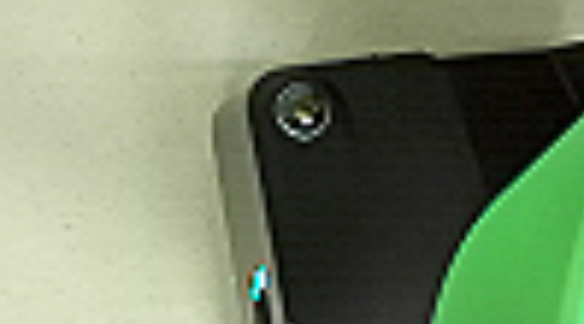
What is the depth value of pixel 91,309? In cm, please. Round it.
I'd estimate 74 cm.
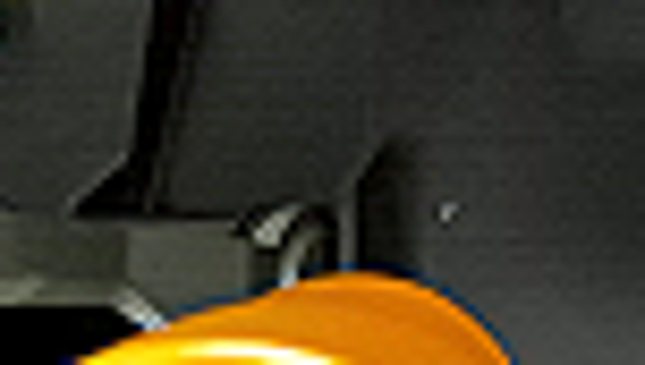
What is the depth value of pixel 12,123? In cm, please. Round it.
I'd estimate 64 cm.
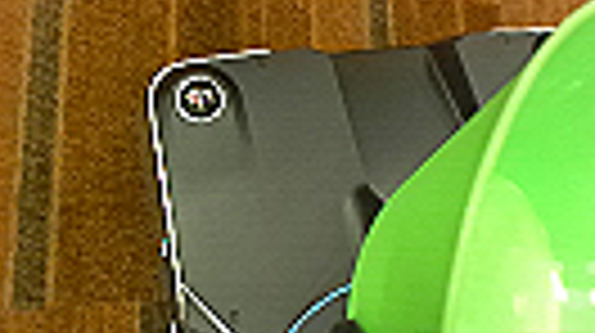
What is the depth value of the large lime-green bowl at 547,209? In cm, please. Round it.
I'd estimate 18 cm.
